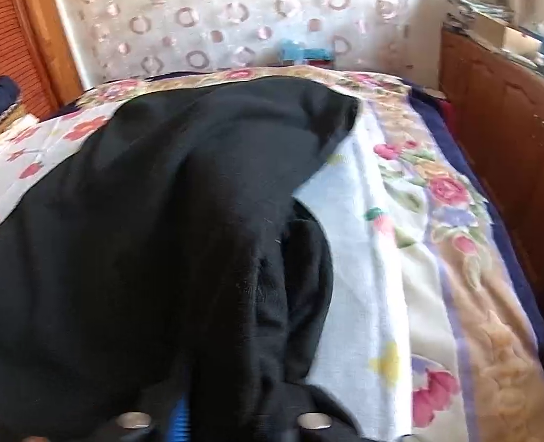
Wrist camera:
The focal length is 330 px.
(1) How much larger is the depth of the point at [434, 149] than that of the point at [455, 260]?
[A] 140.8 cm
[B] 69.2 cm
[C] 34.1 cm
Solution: C
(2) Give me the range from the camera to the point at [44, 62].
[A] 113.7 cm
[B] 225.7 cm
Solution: A
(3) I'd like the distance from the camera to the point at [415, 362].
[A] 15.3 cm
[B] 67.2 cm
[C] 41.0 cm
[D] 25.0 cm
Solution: C
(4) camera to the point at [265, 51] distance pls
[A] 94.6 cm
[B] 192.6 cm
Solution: B
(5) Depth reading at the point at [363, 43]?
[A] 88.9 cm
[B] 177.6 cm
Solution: B
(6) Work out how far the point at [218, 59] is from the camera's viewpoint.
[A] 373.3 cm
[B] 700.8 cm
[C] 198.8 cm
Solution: C
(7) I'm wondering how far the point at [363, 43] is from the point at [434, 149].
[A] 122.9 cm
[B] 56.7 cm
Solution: A
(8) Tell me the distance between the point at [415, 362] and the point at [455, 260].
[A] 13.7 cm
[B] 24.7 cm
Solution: B
